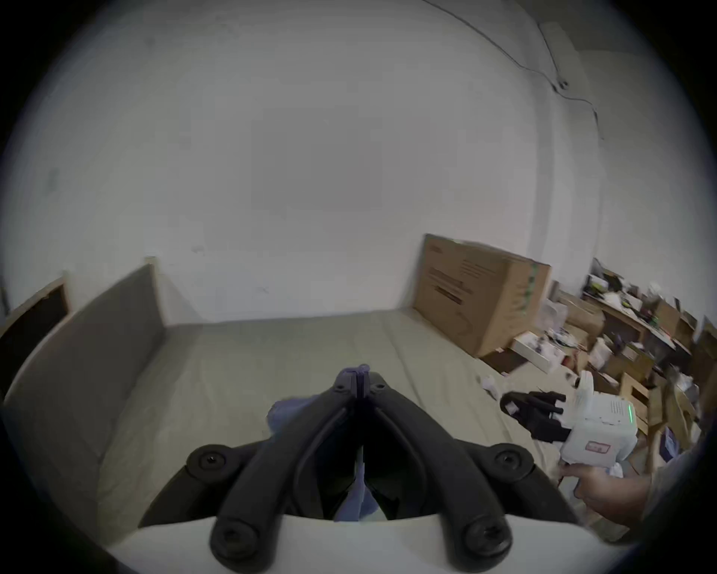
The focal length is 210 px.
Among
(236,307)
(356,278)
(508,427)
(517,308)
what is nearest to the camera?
(508,427)

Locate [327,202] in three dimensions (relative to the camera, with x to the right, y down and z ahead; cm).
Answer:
(-15.4, -41.8, 97.5)

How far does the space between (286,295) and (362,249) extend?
47.1cm

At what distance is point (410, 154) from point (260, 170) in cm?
79.0

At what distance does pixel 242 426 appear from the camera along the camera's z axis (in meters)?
0.471

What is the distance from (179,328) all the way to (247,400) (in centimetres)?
67.0

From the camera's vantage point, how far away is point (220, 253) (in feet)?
2.861

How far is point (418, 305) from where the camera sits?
134.3 cm

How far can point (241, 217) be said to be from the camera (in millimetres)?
855

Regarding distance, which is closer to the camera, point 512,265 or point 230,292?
point 512,265

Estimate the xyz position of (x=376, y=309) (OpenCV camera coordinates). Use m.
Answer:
(0.107, 0.133, 1.309)

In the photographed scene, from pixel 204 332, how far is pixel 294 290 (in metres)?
0.527

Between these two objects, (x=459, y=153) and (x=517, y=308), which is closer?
(x=517, y=308)

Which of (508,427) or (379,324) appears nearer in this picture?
(508,427)

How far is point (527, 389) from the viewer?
65.6 cm

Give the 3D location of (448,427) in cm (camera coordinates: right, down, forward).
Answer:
(27.9, 43.5, 53.4)

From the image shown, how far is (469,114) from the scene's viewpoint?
1.002 m

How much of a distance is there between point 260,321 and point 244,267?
301 millimetres

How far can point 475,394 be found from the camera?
66.6 centimetres

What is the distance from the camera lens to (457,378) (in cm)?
75.4

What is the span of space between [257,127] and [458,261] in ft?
3.860

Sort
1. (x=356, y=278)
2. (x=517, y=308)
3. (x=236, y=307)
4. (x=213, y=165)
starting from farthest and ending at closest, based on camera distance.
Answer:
(x=356, y=278), (x=236, y=307), (x=517, y=308), (x=213, y=165)

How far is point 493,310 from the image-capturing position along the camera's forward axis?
31.71 inches
